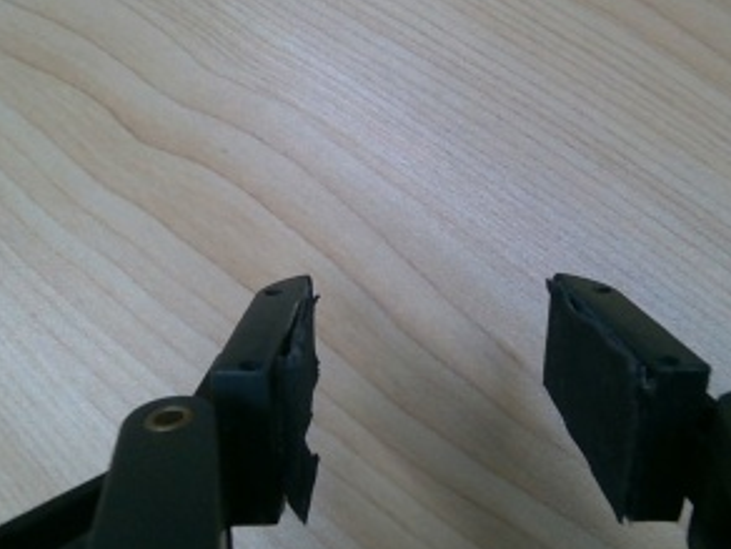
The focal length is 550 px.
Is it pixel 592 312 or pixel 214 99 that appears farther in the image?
pixel 214 99

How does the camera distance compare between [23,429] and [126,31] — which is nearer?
[23,429]

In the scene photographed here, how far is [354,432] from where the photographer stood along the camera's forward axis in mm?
122

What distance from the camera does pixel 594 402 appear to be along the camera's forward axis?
78mm

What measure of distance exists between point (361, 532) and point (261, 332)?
0.195ft

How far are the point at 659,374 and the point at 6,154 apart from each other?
166mm

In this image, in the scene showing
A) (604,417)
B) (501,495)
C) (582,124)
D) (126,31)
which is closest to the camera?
(604,417)

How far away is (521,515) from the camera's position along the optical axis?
114 mm

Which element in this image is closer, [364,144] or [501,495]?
[501,495]

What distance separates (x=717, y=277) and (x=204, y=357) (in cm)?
12.3

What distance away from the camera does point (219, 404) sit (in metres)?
0.071

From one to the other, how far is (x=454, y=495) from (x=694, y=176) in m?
0.097

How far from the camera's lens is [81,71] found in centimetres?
15.8

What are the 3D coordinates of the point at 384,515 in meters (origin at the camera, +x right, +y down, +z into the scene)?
(0.004, 0.052, 0.116)

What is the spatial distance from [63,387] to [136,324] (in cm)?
2.2

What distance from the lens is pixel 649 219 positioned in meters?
0.130

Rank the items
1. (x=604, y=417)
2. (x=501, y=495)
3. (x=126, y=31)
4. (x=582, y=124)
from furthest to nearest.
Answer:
(x=126, y=31) → (x=582, y=124) → (x=501, y=495) → (x=604, y=417)

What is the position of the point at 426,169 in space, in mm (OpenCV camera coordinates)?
(16, -27, 139)

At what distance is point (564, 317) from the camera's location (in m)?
0.088

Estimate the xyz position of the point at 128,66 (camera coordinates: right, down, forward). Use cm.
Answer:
(-6.7, -5.9, 15.7)

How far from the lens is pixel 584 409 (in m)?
0.082

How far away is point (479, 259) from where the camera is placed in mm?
131

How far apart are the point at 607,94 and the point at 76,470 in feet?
0.523
